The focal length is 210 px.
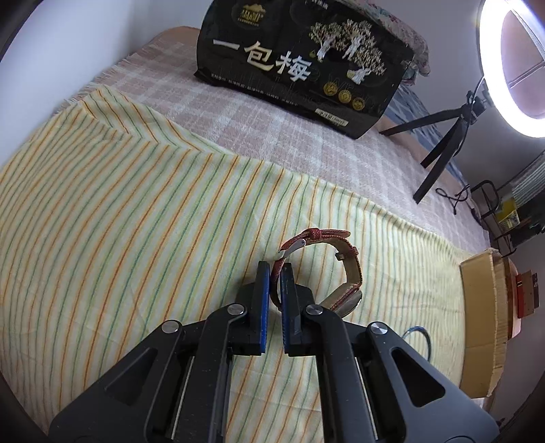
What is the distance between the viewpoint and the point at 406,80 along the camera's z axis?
70.4 centimetres

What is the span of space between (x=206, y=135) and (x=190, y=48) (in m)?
0.21

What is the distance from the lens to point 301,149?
0.20 metres

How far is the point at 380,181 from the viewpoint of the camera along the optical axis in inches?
9.13

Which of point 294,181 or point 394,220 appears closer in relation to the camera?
point 294,181

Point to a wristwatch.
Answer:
[340,266]

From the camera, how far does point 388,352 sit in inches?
1.94

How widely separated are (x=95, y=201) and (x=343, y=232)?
0.17 m

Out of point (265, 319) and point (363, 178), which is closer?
point (265, 319)

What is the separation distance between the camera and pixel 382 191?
0.22m

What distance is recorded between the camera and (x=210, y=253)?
0.403 feet

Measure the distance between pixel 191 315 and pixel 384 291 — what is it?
6.19 inches

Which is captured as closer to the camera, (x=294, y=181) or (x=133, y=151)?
(x=133, y=151)

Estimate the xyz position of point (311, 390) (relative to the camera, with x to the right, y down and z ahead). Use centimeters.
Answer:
(2.6, 11.9, 10.4)

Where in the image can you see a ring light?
(511, 68)

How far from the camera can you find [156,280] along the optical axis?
0.10m

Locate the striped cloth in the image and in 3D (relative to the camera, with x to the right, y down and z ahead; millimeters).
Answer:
(136, 218), at (-86, 2, 112)

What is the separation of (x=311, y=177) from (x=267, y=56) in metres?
0.14

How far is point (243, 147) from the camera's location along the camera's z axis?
0.566ft

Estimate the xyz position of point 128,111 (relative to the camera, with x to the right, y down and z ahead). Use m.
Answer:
(-0.128, -0.092, 0.136)
